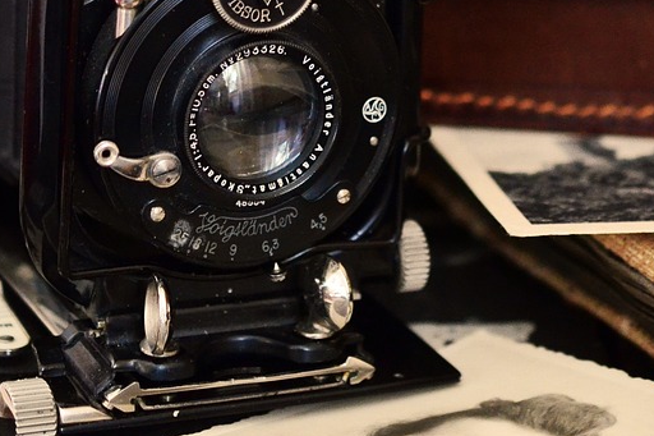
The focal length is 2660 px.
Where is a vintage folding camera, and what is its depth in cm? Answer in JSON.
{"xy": [92, 14], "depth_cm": 40.1}
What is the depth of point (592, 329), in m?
0.463
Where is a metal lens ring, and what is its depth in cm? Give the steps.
Position in the image: (261, 119)
Endpoints: (208, 177), (313, 58)
Span in the image = sqrt((313 - 208)**2 + (177 - 58)**2) = 159 px
Real span ~ 2.4 cm
Depth = focal length * real span / span in the image = 2660 * 2.4 / 159 = 40.2 cm
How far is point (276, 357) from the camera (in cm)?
42.4
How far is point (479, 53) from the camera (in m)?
0.500
